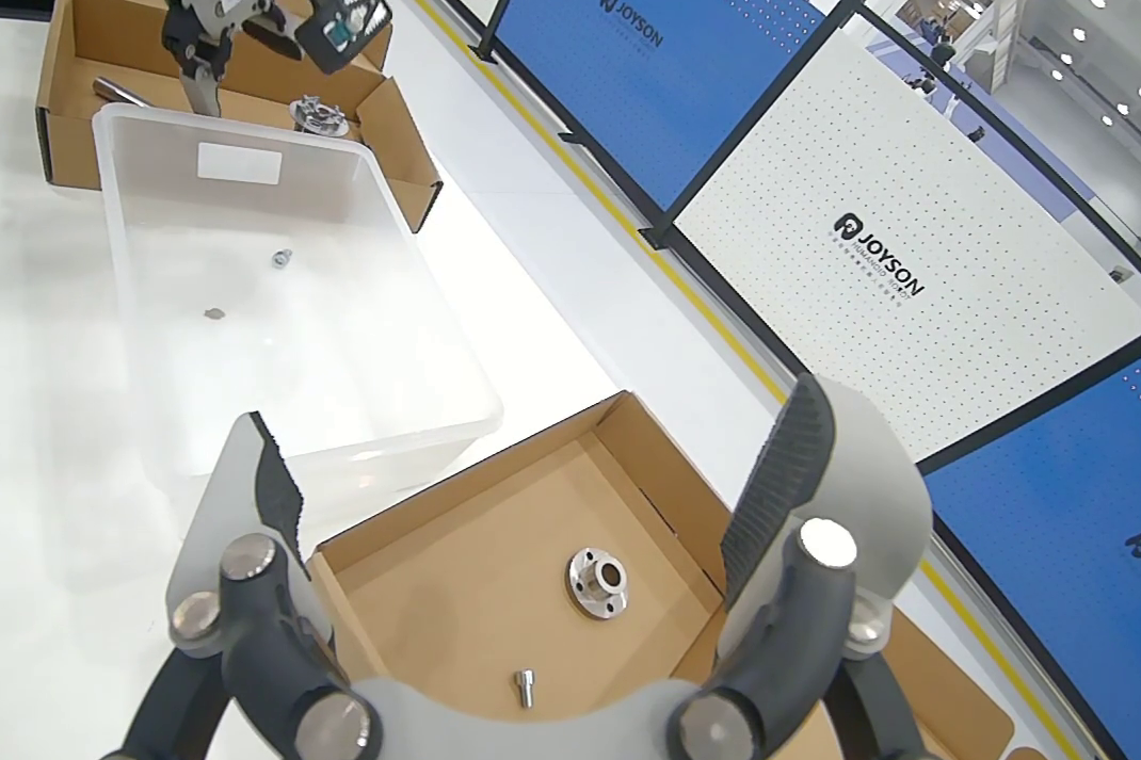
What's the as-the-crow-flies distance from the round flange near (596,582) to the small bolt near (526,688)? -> 3.4 inches
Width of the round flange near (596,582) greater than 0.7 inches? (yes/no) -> yes
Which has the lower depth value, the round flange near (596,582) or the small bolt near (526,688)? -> the small bolt
